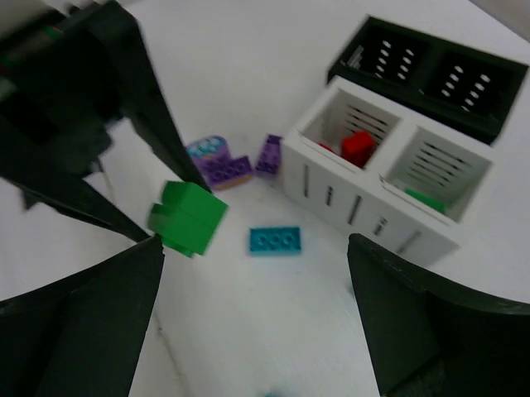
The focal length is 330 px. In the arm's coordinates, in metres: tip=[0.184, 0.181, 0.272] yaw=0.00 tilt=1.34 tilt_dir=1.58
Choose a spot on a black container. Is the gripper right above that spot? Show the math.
Black container: pixel (464, 87)
Where the gripper would land: (274, 318)
Error right in the image: about 0.239 m
Error up in the image: about 0.249 m
Image right, in the arm's axes = (cos(yaw), sin(yaw)) = (cos(0.00), sin(0.00)) = (1.000, 0.000)
Image up, in the arm's axes = (-sin(yaw), cos(yaw)) = (0.000, 1.000)
Move = error right * image right + error up * image up = 0.239 * (1.000, 0.000) + 0.249 * (0.000, 1.000) = (0.239, 0.249) m
Goal = tip + move = (0.184, 0.181) + (0.239, 0.249) = (0.423, 0.430) m
Distance to move = sqrt(0.239^2 + 0.249^2) = 0.345 m
Lined up (within 0.02 m)? 0.345 >= 0.02, so no
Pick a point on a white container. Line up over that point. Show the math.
White container: pixel (424, 156)
Where the gripper would land: (274, 318)
Error right in the image: about 0.167 m
Error up in the image: about 0.150 m
Image right, in the arm's axes = (cos(yaw), sin(yaw)) = (cos(0.00), sin(0.00)) = (1.000, 0.000)
Image up, in the arm's axes = (-sin(yaw), cos(yaw)) = (0.000, 1.000)
Move = error right * image right + error up * image up = 0.167 * (1.000, 0.000) + 0.150 * (0.000, 1.000) = (0.167, 0.150) m
Goal = tip + move = (0.184, 0.181) + (0.167, 0.150) = (0.351, 0.331) m
Distance to move = sqrt(0.167^2 + 0.150^2) = 0.224 m
Lined up to begin with (within 0.02 m)? 0.224 >= 0.02, so no
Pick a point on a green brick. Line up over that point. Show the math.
Green brick: pixel (186, 196)
Where the gripper would land: (274, 318)
Error right in the image: about -0.046 m
Error up in the image: about 0.046 m
Image right, in the arm's axes = (cos(yaw), sin(yaw)) = (cos(0.00), sin(0.00)) = (1.000, 0.000)
Image up, in the arm's axes = (-sin(yaw), cos(yaw)) = (0.000, 1.000)
Move = error right * image right + error up * image up = -0.046 * (1.000, 0.000) + 0.046 * (0.000, 1.000) = (-0.046, 0.046) m
Goal = tip + move = (0.184, 0.181) + (-0.046, 0.046) = (0.138, 0.227) m
Distance to move = sqrt((-0.046)^2 + 0.046^2) = 0.065 m
Lined up to begin with (within 0.02 m)? 0.065 >= 0.02, so no
